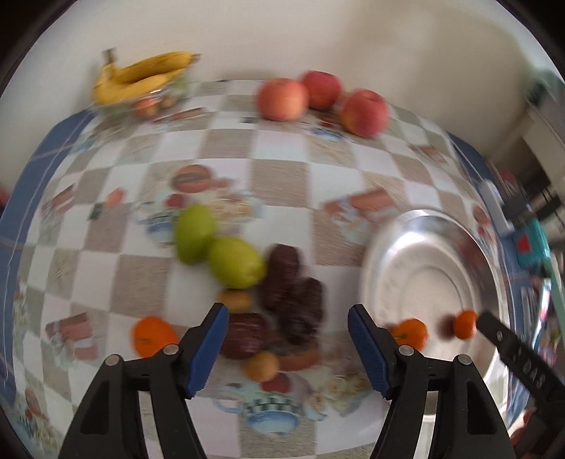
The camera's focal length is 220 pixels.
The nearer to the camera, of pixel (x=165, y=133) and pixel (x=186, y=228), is pixel (x=186, y=228).
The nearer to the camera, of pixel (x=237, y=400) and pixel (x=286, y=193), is pixel (x=237, y=400).
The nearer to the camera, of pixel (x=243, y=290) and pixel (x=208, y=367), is pixel (x=208, y=367).
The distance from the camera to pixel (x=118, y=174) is 0.210 meters.
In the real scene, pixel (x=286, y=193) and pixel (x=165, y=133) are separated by 0.204 meters, point to point.
